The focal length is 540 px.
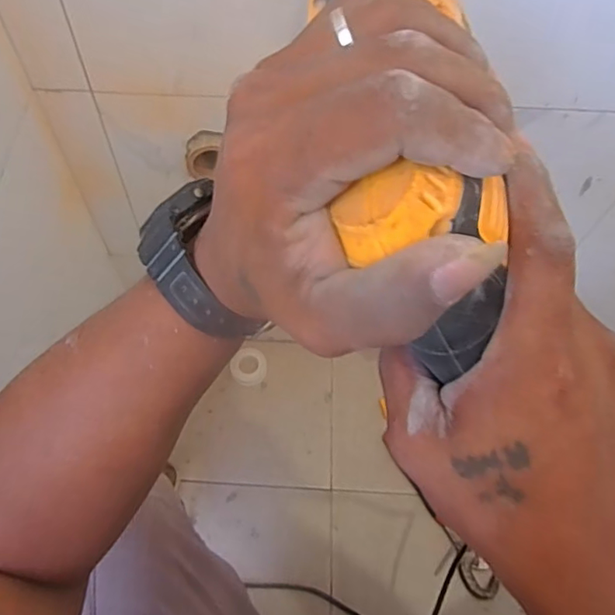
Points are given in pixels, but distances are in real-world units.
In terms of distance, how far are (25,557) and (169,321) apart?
5.66 inches

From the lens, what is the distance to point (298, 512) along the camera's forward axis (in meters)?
0.910

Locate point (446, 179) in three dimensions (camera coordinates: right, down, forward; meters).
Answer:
(0.040, -0.038, 0.157)

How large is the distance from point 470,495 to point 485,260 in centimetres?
9.5

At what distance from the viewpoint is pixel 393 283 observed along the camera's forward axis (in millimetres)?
147

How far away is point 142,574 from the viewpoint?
1.545 ft

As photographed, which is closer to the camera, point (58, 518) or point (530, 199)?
point (530, 199)

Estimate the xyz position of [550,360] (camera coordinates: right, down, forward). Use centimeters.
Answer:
(7.7, 1.6, 17.8)

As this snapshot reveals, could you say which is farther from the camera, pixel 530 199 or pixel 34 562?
pixel 34 562

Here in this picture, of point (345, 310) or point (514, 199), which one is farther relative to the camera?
point (514, 199)

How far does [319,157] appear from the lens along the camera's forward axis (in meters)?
0.142

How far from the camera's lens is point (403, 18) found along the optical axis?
0.516ft

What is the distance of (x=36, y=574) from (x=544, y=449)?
243 mm

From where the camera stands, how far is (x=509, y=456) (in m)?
0.184

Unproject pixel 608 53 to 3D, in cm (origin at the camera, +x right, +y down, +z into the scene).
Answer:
(26.7, -22.8, 48.4)

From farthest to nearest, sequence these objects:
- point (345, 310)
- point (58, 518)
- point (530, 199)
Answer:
point (58, 518) → point (530, 199) → point (345, 310)

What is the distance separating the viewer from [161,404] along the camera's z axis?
0.240 metres

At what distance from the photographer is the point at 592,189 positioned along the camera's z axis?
0.648m

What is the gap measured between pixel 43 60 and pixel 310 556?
2.575ft

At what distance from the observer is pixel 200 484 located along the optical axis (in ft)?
3.007

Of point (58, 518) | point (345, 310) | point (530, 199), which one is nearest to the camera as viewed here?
point (345, 310)

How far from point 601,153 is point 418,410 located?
1.741 feet

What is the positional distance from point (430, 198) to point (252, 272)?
5.8 cm
